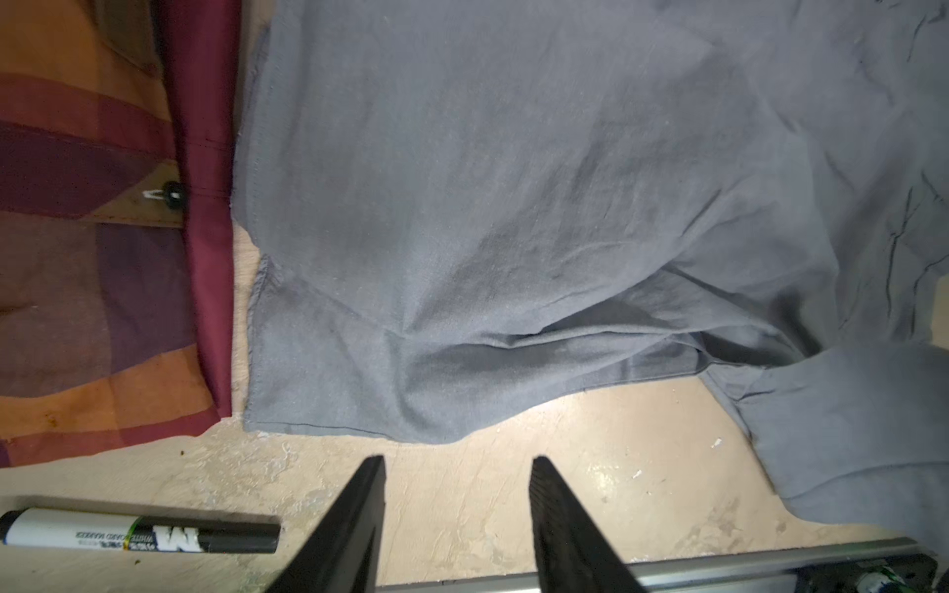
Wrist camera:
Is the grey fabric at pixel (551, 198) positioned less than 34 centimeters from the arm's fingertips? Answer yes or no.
yes

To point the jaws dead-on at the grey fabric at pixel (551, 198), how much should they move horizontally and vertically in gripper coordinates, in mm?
right: 62; up: 41

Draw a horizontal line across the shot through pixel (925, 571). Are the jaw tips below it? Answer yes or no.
no

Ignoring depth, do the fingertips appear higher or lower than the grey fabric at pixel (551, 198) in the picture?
lower

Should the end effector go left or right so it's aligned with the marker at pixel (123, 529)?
left

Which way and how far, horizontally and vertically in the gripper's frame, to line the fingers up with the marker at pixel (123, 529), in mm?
left: 194; down: 121

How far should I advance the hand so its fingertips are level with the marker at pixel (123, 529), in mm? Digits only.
56

